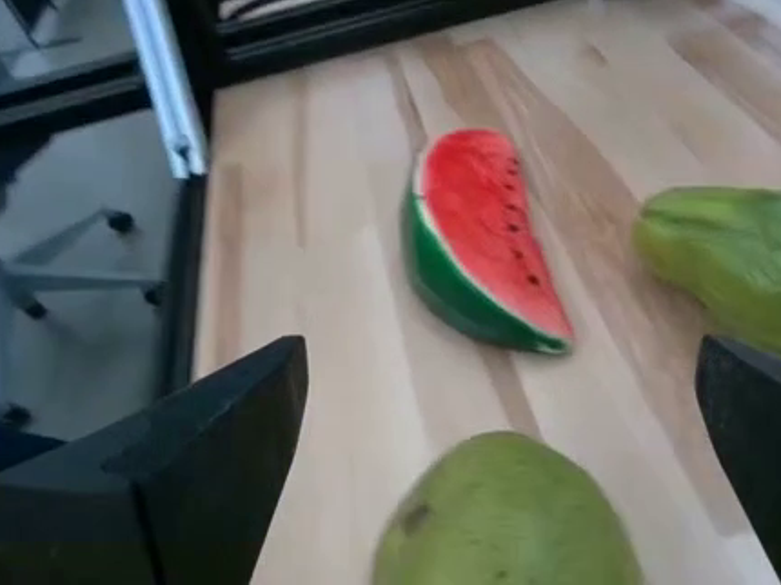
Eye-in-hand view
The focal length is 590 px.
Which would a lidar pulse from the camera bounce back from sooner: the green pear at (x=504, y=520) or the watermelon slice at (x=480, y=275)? the green pear
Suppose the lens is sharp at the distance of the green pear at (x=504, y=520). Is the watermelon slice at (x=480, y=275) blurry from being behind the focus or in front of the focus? behind the focus
